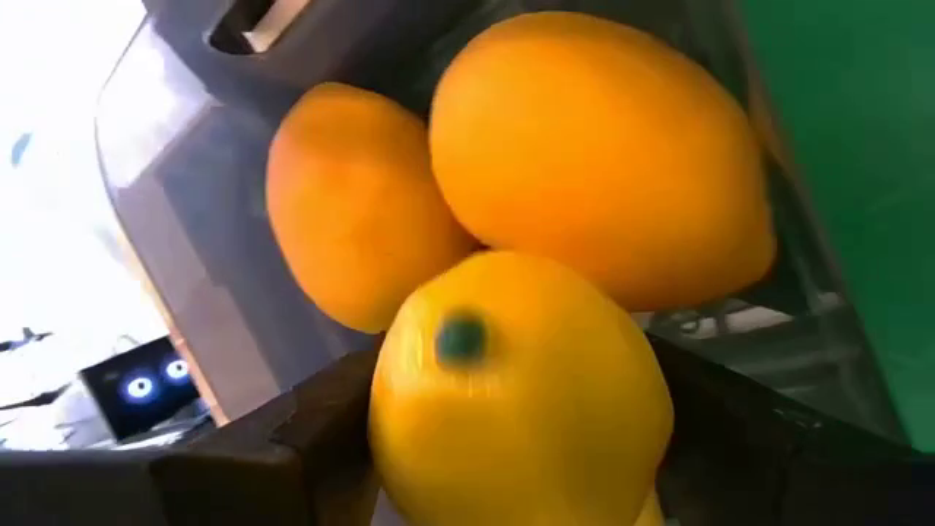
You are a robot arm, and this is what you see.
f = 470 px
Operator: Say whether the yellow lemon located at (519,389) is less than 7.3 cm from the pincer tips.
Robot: Yes.
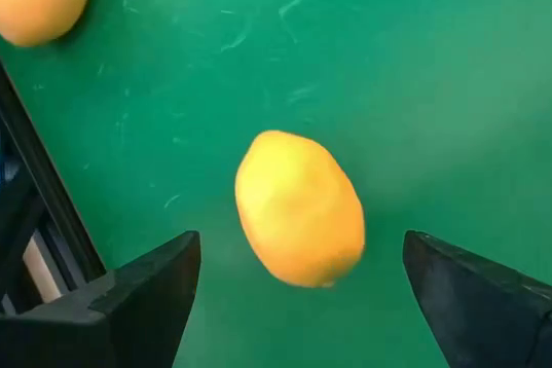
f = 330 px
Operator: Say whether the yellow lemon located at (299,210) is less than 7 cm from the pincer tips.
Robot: Yes.
